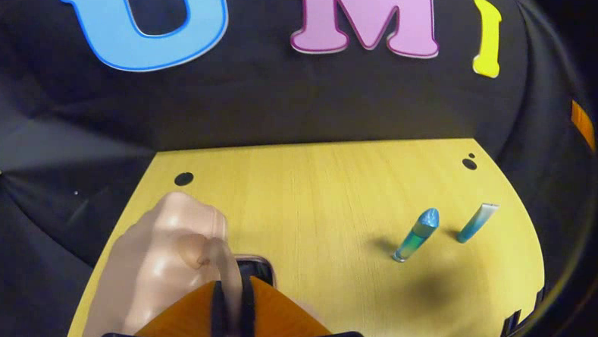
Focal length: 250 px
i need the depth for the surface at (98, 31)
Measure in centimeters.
Maybe 29.0 centimeters.
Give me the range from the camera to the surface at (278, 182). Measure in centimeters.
Estimated at 60.4 centimeters.
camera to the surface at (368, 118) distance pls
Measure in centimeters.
Close to 61.8 centimeters.
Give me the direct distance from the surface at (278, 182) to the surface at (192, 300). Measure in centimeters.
51.0 centimeters
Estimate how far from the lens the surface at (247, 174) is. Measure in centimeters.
It's about 62.3 centimeters away.
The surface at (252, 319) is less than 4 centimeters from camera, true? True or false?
false
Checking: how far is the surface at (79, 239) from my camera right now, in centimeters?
It's 52.2 centimeters away.
